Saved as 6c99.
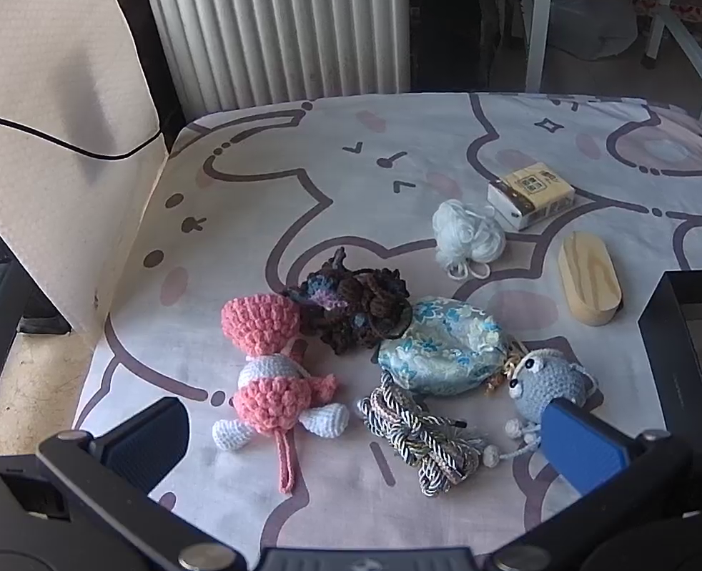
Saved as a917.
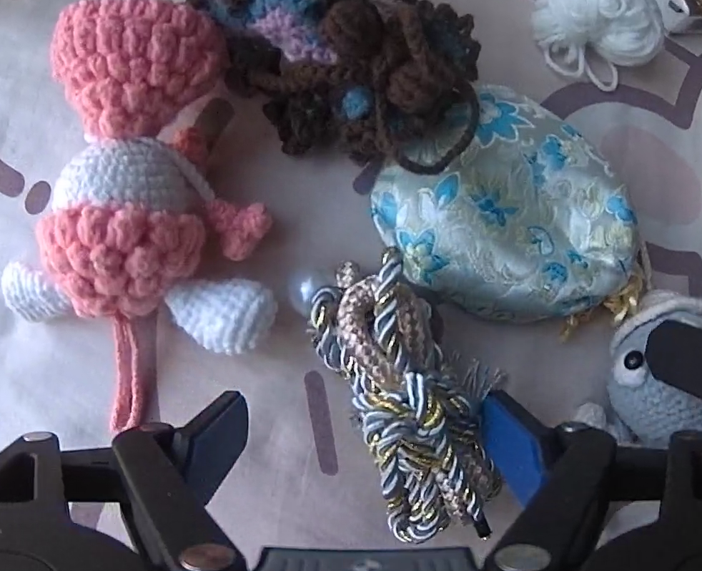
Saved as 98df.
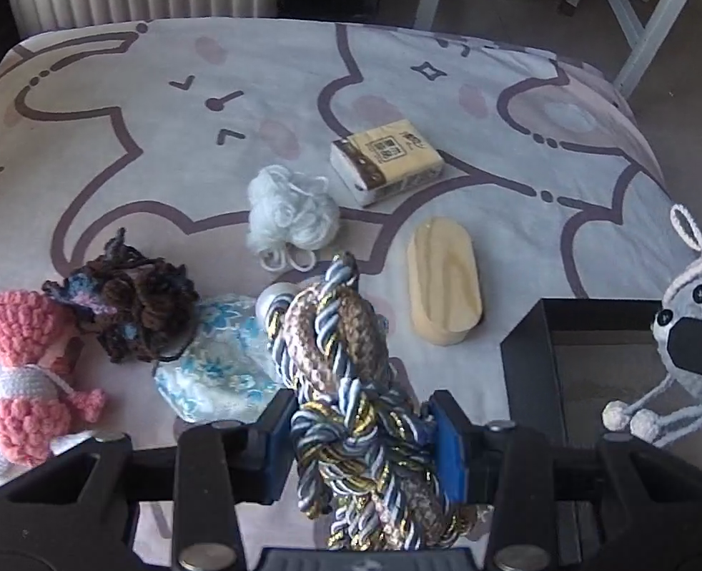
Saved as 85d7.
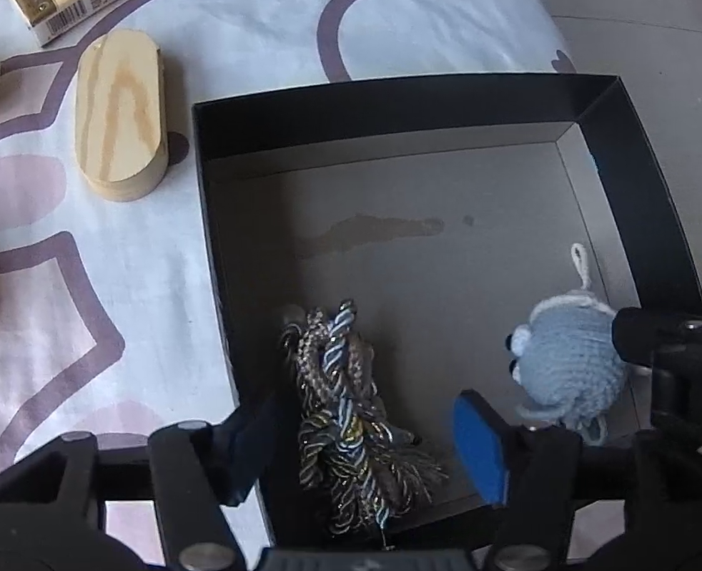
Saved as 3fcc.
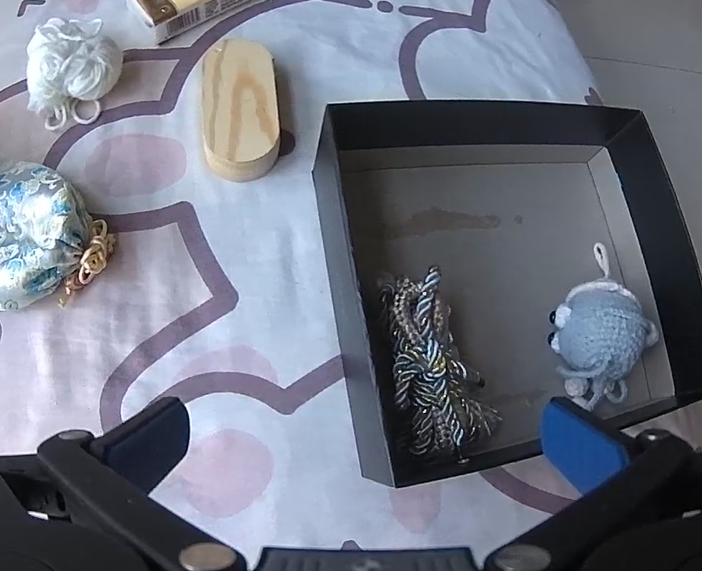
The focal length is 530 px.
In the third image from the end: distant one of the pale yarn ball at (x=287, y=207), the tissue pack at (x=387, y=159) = tissue pack
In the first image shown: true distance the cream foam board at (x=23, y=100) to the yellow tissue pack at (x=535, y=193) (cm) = 47.8
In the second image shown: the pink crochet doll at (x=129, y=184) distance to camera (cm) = 15.0
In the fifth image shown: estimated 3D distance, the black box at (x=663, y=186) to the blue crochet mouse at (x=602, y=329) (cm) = 10.0
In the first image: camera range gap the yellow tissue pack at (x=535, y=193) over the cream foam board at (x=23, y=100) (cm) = 13.5
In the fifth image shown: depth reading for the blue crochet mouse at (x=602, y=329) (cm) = 25.9
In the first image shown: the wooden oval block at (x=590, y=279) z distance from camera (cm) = 43.1
